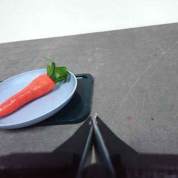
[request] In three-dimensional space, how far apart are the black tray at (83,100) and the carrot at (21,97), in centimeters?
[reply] 11.8
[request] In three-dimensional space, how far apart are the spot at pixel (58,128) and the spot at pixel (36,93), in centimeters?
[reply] 9.4
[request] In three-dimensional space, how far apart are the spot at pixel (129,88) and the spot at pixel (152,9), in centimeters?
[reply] 45.8
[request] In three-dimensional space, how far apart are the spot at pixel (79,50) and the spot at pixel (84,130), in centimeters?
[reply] 50.2
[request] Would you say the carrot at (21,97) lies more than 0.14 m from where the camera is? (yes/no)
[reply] Yes.
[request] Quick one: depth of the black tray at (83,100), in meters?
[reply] 0.332
